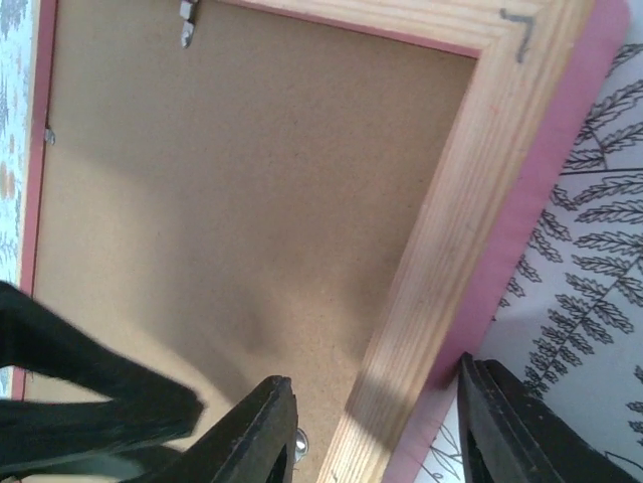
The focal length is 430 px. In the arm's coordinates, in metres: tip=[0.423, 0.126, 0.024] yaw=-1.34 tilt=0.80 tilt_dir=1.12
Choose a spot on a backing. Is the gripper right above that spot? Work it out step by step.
Backing: at (243, 131)
Spot straight below the gripper: (378, 399)
Offset right in the image ≈ -0.063 m
Offset up in the image ≈ 0.073 m
Image right, in the arm's axes = (cos(yaw), sin(yaw)) = (cos(-1.34), sin(-1.34)) = (0.229, -0.973)
Image up, in the arm's axes = (-sin(yaw), cos(yaw)) = (0.973, 0.229)
Move = offset right × image right + offset up × image up = -0.063 × (0.229, -0.973) + 0.073 × (0.973, 0.229) = (0.057, 0.078) m
Goal = tip + move = (0.423, 0.126) + (0.057, 0.078) = (0.480, 0.204) m
Distance to move = √(0.057² + 0.078²) = 0.097 m
Lined up (within 0.02 m)? 0.097 ≥ 0.02, so no
